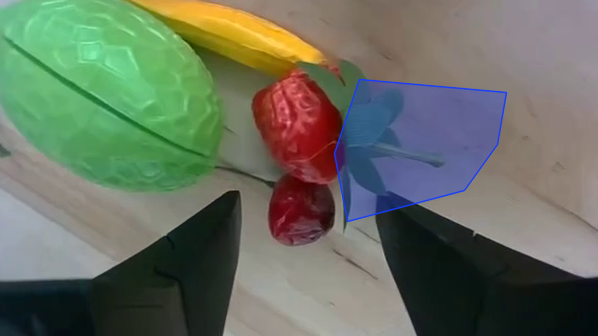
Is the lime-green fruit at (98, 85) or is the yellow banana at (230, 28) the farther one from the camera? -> yellow banana
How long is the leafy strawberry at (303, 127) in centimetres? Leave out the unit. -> 3.0
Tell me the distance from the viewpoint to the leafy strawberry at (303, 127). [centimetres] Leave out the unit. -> 8.2
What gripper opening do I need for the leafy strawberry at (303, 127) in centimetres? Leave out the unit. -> 2.0
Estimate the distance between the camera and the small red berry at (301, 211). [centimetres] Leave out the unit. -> 9.9
